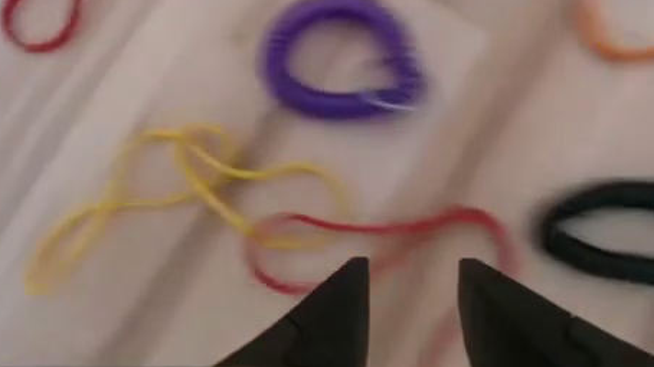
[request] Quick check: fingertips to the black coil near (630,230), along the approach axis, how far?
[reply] 4.4cm
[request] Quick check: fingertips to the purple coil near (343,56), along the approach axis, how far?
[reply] 7.2cm
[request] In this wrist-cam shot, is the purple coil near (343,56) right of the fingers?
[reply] no
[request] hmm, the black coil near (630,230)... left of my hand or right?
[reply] right
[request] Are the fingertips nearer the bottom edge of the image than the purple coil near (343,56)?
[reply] yes
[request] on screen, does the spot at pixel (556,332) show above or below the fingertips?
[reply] below
